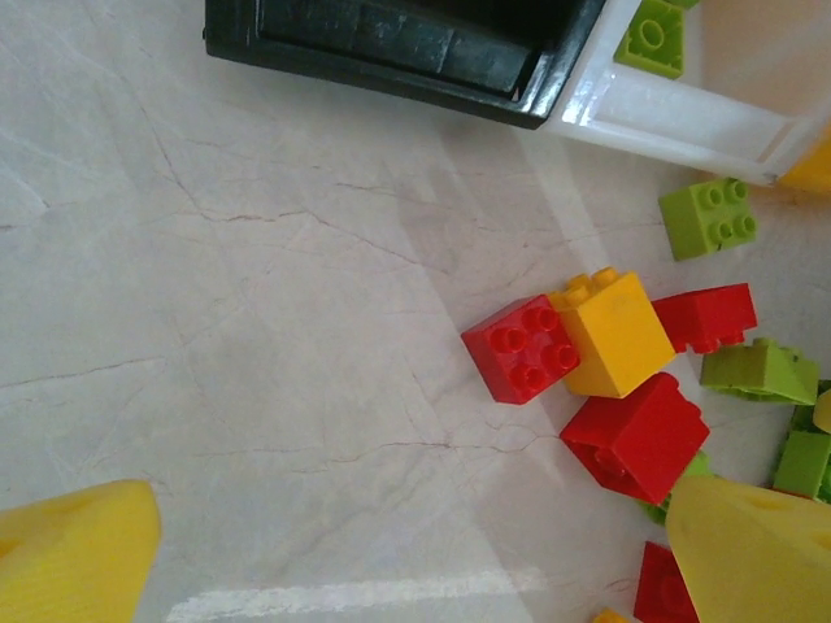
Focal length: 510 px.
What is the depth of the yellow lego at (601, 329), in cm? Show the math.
Physical size ≈ 5.1 cm
Edges: (575, 277), (631, 390)
Apparent size = sqrt((631 - 575)^2 + (390 - 277)^2) = 126 px
Distance from the camera = focal length * physical size / apparent size = 510 * 5.1 / 126 = 20.6 cm
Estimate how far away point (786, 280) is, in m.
0.266
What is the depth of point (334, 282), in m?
0.189
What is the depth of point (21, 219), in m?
0.158
